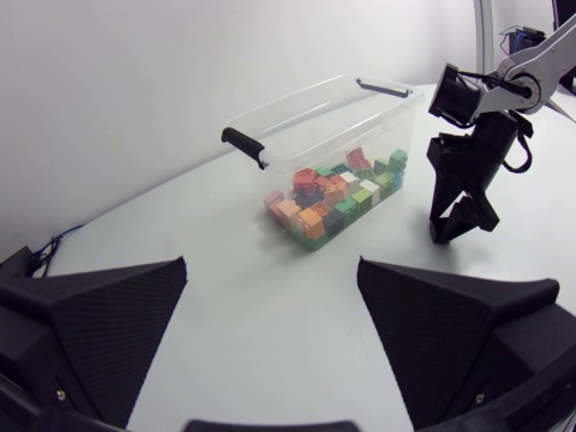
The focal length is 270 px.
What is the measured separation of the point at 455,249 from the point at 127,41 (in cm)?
75.5

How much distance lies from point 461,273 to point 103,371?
39.0cm

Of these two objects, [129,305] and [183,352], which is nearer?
[129,305]

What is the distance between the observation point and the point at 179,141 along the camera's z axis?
64.0cm

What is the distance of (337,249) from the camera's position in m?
0.399

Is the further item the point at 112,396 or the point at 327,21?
the point at 327,21

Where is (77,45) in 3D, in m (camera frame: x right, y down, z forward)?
(-0.470, -0.376, 0.379)

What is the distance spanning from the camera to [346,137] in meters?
0.290

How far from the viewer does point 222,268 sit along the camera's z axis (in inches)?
16.36

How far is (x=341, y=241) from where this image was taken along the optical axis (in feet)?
1.334

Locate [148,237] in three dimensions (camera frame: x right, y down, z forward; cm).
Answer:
(-28.8, 4.8, 51.0)

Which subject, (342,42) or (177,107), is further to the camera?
(342,42)

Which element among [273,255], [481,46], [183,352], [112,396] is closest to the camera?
[112,396]

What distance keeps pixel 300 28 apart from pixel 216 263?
0.632 metres

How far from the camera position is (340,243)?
1.332 ft

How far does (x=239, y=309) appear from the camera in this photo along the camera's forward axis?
1.161ft

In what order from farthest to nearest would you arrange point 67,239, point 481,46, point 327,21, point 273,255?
point 481,46, point 327,21, point 67,239, point 273,255

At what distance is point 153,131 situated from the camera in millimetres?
592

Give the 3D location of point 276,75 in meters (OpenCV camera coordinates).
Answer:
(-0.027, -0.378, 0.662)

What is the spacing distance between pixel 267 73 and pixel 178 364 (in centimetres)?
67.6

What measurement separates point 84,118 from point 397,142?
670mm

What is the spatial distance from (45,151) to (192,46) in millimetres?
462

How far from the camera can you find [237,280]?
15.46 inches
